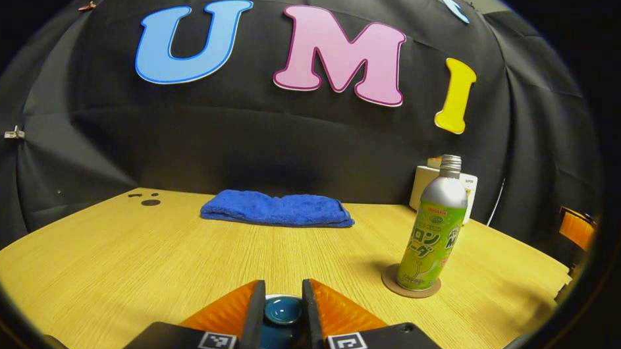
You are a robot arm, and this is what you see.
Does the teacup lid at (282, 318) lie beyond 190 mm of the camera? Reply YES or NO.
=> NO
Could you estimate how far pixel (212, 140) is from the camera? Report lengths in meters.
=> 0.54 m
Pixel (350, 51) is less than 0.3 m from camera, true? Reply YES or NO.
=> NO
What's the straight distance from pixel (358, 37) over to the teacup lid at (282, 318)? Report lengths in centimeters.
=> 70 cm
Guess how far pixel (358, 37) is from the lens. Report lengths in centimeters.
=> 49 cm
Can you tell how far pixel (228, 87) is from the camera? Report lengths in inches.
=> 19 in
